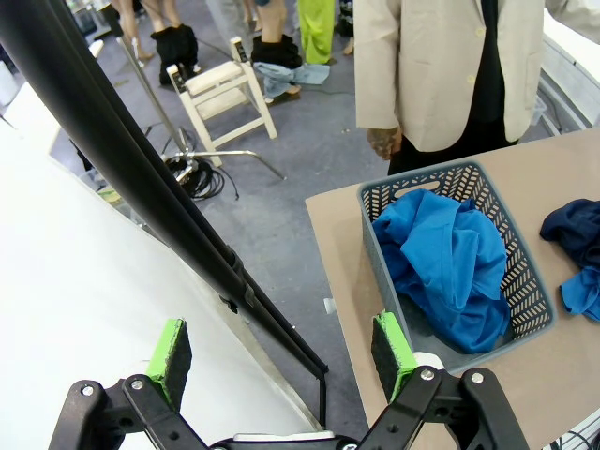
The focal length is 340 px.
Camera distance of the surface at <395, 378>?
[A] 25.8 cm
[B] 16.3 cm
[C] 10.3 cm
[C] 10.3 cm
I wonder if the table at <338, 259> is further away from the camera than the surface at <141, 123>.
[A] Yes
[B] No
[B] No
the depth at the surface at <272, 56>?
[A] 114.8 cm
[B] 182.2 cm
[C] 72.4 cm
[B] 182.2 cm
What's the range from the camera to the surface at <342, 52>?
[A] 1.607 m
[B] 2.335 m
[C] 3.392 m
[B] 2.335 m
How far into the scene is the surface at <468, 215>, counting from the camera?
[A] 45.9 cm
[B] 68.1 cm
[A] 45.9 cm
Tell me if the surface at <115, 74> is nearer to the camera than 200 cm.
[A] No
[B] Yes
[A] No
